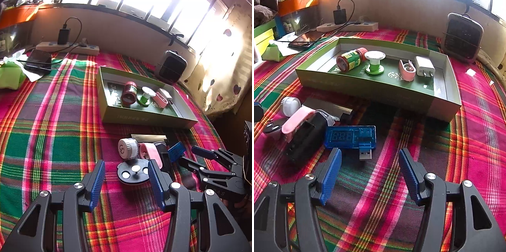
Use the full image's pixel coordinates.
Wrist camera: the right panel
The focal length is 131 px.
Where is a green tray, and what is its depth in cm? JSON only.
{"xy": [369, 85], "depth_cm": 15.5}
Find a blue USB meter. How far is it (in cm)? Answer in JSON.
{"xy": [350, 136], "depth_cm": 12.9}
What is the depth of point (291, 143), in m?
0.119
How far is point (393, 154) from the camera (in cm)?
13.1
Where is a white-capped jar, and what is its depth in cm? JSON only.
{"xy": [290, 105], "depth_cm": 14.9}
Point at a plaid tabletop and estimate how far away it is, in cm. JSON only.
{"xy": [476, 124], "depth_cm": 14.9}
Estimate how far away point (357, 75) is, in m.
0.213
